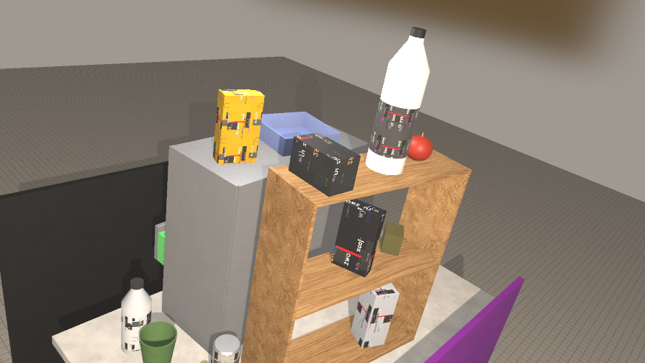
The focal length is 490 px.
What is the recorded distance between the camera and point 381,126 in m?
1.056

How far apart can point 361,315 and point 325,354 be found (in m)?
0.145

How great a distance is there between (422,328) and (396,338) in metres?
0.118

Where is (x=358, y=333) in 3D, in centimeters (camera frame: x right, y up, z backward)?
(10.2, -42.8, -138.0)

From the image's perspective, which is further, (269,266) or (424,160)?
(424,160)

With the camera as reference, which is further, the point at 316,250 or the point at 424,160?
the point at 316,250

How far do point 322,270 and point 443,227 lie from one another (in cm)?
34.8

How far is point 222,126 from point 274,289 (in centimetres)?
37.3

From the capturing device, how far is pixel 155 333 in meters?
1.203

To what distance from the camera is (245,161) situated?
3.756 ft

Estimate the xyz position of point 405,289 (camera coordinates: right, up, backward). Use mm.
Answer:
(243, -315, -1435)

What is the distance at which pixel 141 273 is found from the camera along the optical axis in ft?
5.861

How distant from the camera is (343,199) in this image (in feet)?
3.129

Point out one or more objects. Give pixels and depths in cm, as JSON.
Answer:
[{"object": "cup", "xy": [158, 338], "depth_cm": 121.0}, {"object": "box", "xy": [237, 126], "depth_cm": 109.3}, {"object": "tray", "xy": [291, 129], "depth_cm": 139.3}]

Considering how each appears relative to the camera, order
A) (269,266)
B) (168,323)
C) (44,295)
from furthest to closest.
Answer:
1. (44,295)
2. (168,323)
3. (269,266)

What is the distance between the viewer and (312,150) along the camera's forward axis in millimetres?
953

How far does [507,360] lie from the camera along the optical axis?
2.365 metres

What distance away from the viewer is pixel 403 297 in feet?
4.748
